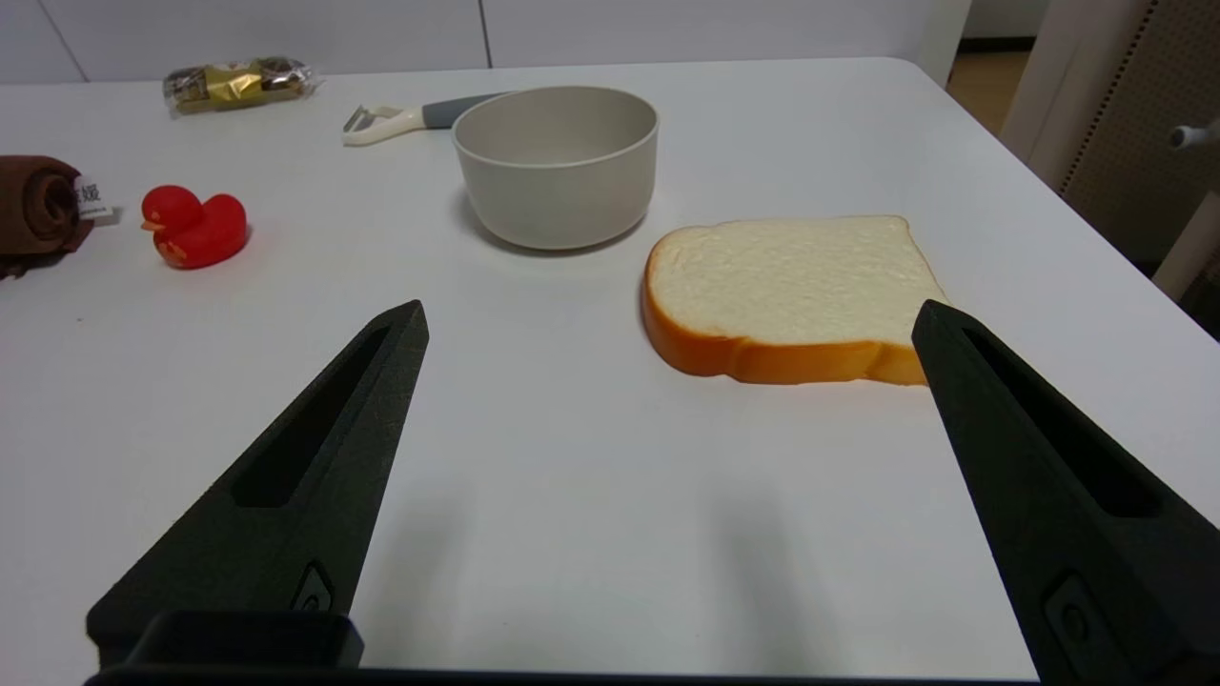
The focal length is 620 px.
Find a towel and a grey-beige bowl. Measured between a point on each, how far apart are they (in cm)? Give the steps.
Towel: at (44, 232), depth ≈ 34.5 cm
Grey-beige bowl: at (557, 144), depth ≈ 40.0 cm
Offset in the image plane ≈ 29.0 cm
Depth offset = 40.0 − 34.5 = 5.5 cm
Total distance = √(offset in the image plane² + depth offset²) = √(29.0² + 5.5²) = 29.5 cm
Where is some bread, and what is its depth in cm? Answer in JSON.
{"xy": [785, 298], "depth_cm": 27.2}
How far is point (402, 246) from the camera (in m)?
0.360
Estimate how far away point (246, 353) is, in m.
0.292
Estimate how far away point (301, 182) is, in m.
0.427
